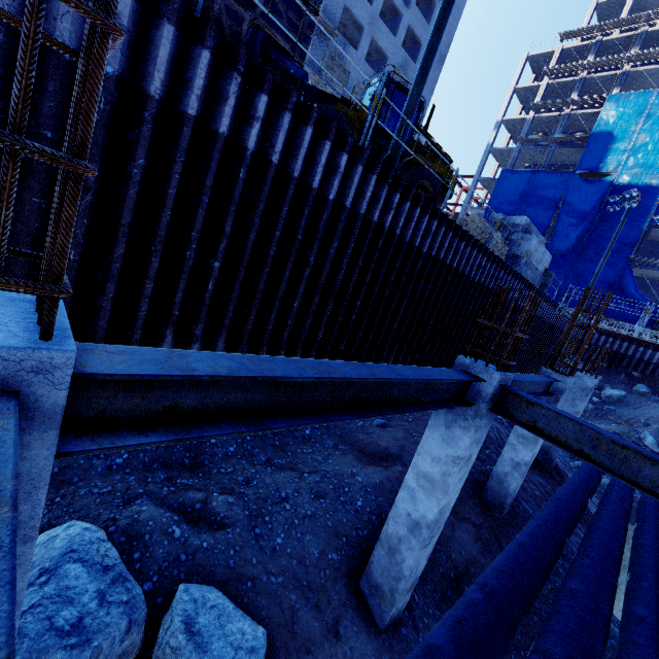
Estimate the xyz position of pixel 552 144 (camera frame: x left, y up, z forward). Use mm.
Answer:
(-26640, 22087, 39375)

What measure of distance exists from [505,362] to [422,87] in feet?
25.6

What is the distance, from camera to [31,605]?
102 inches

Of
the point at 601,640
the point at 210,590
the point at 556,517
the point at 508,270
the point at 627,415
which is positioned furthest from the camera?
the point at 627,415

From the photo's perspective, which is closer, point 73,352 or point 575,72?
point 73,352

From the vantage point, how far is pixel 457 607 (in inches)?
166

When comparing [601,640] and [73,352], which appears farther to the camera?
[601,640]

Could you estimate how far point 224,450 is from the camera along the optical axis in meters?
6.32

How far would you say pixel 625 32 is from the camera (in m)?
39.9

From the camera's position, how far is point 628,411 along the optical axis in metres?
22.3

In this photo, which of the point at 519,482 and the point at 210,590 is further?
the point at 519,482

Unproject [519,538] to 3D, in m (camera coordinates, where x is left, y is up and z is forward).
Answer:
(-3.50, -3.84, 6.07)

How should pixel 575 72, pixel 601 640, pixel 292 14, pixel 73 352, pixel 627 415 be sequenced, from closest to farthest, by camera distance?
pixel 73 352 → pixel 601 640 → pixel 292 14 → pixel 627 415 → pixel 575 72

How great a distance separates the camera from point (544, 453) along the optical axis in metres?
12.1

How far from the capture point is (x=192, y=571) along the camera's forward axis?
13.5 feet

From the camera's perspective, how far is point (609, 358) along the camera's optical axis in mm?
27703

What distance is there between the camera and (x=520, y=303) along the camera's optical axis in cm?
1681

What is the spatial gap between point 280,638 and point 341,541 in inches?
69.3

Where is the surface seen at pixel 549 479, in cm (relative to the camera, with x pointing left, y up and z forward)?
(-784, -535, 1176)

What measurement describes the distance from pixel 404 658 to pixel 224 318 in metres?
6.18

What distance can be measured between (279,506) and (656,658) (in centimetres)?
549

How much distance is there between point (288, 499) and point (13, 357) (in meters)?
5.65

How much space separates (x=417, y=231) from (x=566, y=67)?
47372 mm
